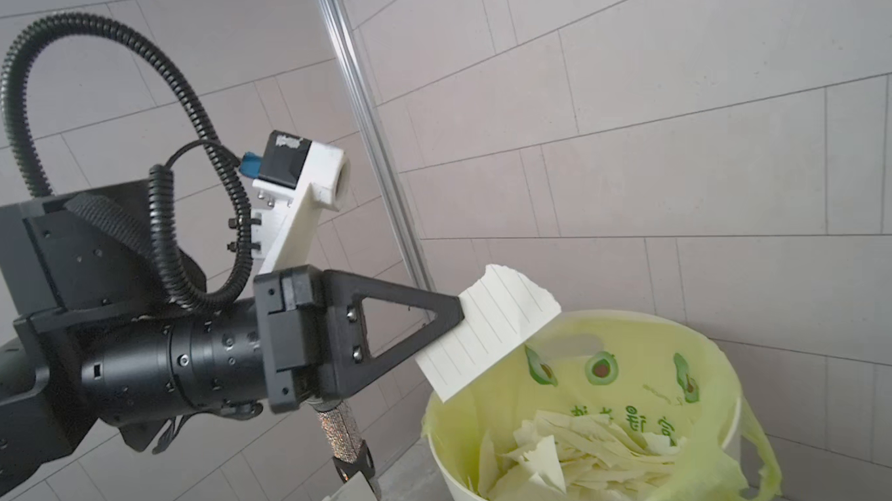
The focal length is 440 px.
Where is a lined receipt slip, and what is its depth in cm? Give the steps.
Position in the image: (509, 307)
Edges: (422, 370), (533, 282)
Size in pixels = √((533 - 422)² + (370 - 282)²) = 142 px
Actual size ≈ 8.3 cm
Distance = focal length · actual size / size in pixels = 440 · 8.3 / 142 = 25.7 cm
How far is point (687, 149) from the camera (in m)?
0.469
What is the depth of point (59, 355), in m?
0.234
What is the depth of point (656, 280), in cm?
55.6
